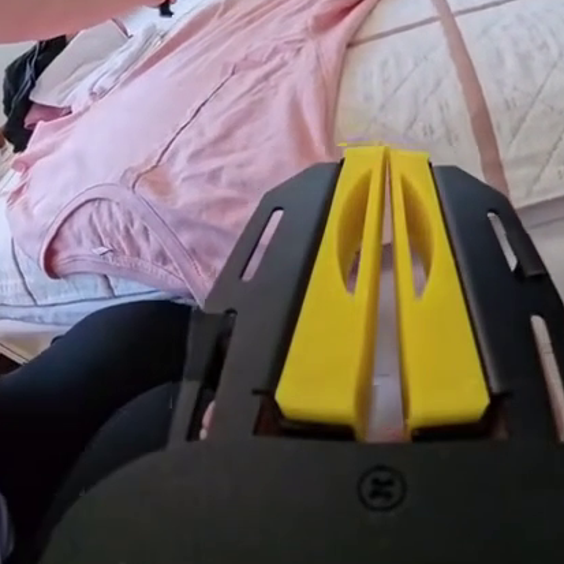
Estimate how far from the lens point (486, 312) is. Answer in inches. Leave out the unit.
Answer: 2.7
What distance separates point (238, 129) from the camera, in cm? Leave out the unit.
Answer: 29.4
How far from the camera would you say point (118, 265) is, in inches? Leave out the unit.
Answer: 14.7
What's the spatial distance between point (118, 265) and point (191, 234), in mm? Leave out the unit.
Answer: 111
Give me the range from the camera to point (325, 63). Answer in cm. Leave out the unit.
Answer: 26.6
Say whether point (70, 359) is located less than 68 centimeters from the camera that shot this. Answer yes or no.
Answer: Yes
